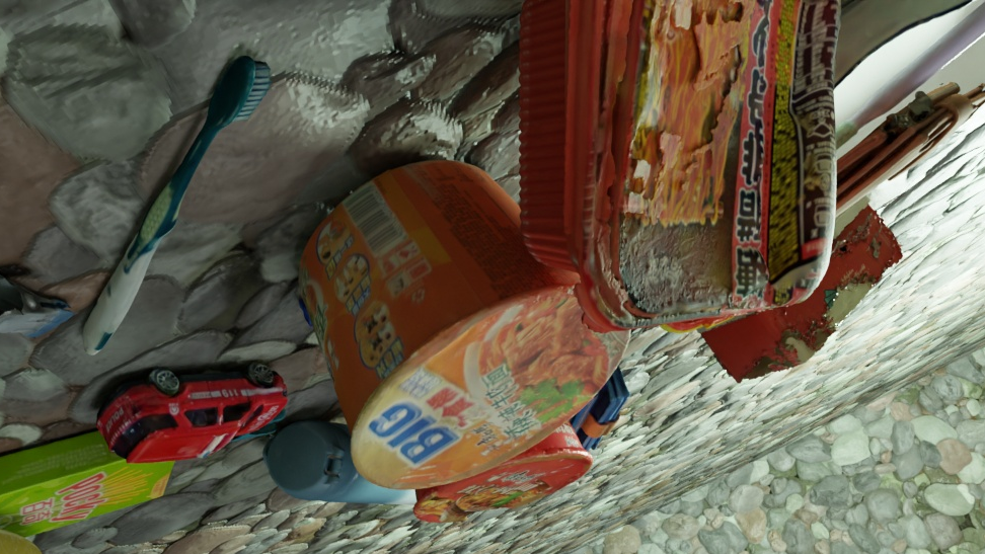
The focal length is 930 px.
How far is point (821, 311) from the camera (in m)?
0.712
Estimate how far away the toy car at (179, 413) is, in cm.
56.0
